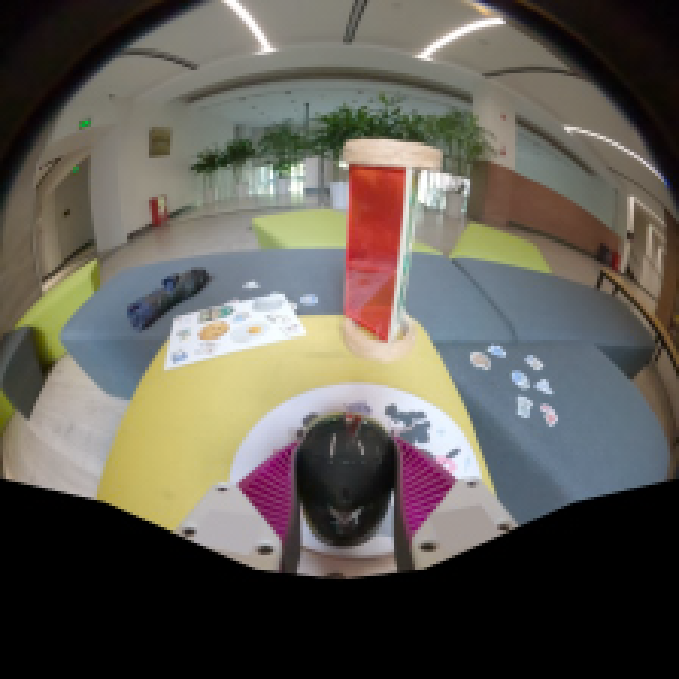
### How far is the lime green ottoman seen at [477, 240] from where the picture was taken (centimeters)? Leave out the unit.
106.0

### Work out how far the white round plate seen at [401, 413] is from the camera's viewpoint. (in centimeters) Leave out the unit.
26.1

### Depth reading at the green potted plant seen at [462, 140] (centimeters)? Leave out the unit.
289.5

